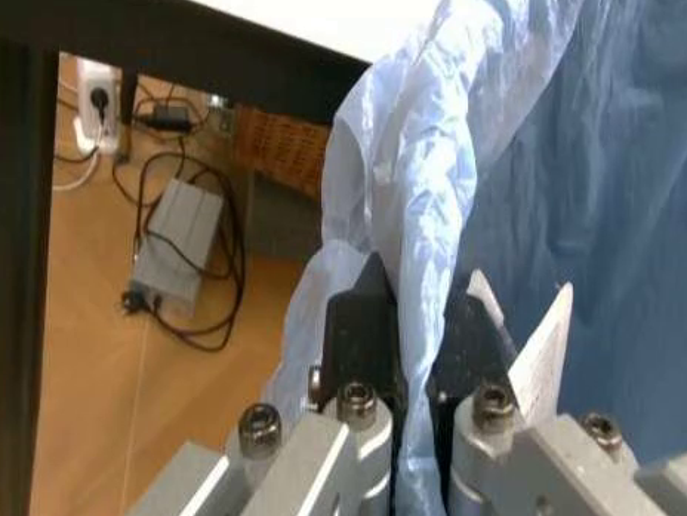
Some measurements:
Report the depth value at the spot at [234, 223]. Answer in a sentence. From where the picture was taken, the spot at [234, 223] is about 1181 millimeters away.
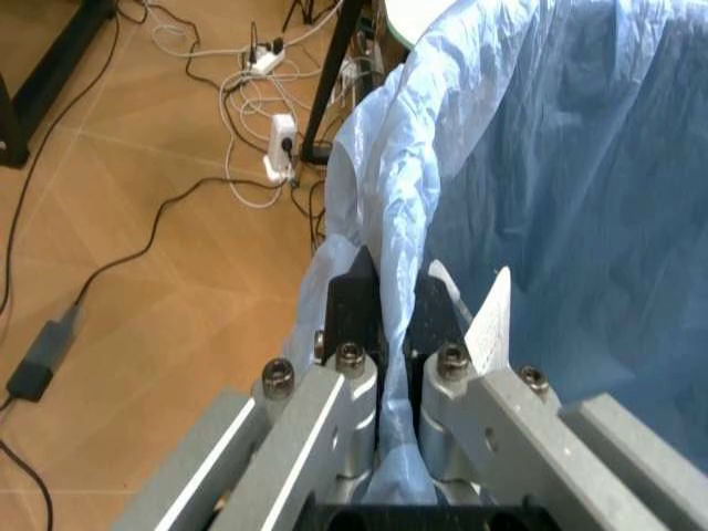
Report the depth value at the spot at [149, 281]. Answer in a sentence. From where the picture was taken, the spot at [149, 281] is about 906 millimeters away.
